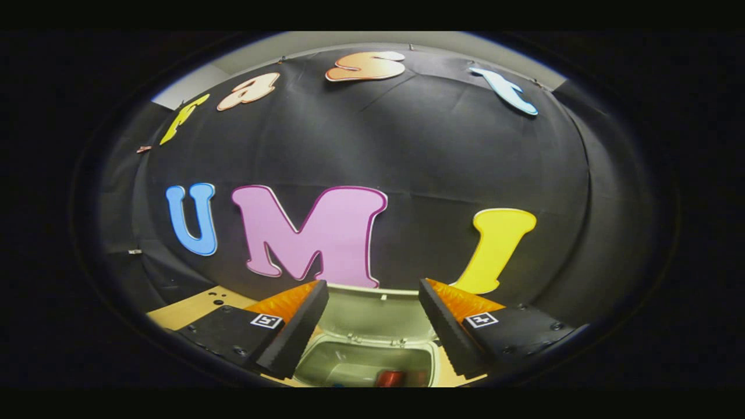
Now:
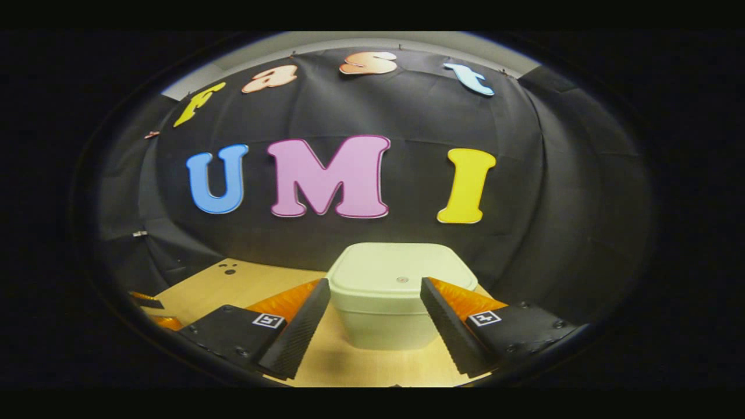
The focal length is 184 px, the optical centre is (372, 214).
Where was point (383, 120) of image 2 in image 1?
[381, 158]
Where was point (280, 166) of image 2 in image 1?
[246, 220]
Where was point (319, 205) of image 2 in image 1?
[296, 271]
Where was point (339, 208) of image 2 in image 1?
[318, 277]
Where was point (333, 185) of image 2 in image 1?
[309, 254]
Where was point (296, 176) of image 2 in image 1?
[265, 236]
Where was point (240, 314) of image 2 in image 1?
on the gripper
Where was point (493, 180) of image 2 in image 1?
[524, 246]
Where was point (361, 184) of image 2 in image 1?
[344, 257]
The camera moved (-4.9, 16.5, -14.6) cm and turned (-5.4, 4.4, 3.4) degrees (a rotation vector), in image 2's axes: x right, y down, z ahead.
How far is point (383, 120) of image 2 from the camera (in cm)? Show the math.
Same point in image 1: (381, 158)
Lens distortion: too large to triangulate
Depth by eye ~ 45.9 cm
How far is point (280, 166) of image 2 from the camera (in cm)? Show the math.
Same point in image 1: (246, 220)
Lens distortion: too large to triangulate
Depth by eye ~ 49.2 cm
